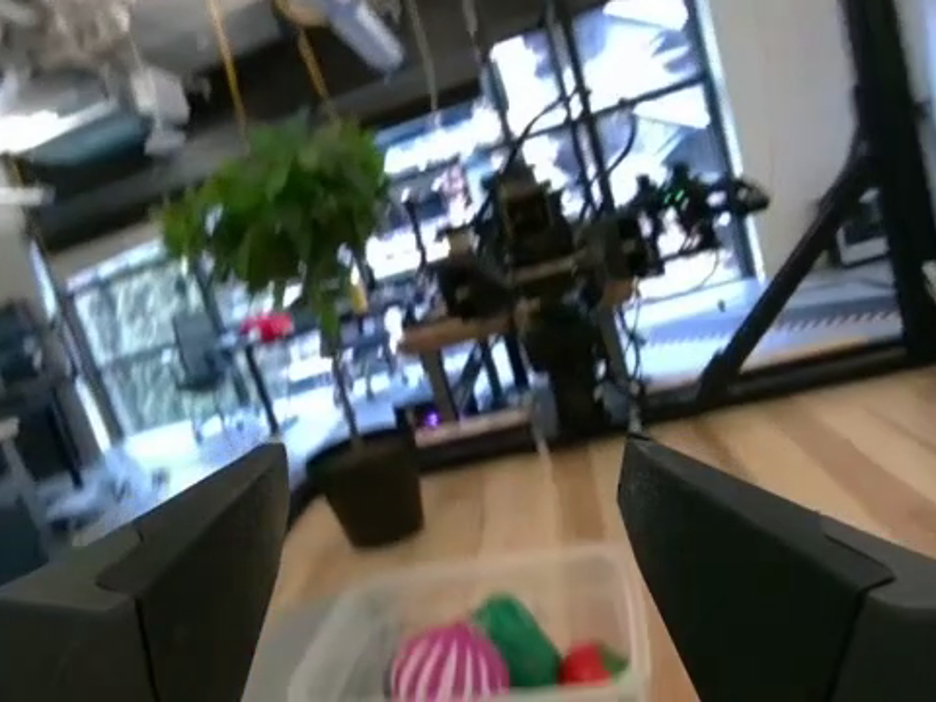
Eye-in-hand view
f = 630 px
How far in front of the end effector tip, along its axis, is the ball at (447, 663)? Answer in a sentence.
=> Projected onto the approach axis, the distance from the fingertips to the ball at (447, 663) comes to 4.9 inches.
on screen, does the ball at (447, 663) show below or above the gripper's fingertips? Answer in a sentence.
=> The ball at (447, 663) appears below the gripper's fingertips in the photo.
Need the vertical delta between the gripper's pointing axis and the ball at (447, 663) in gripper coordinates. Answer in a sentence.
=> Viewed through the wrist-mounted camera, the ball at (447, 663) is displaced vertically from the gripper's boresight by 6.8 inches down.
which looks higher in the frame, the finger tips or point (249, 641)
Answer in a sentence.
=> The finger tips are higher in the frame.
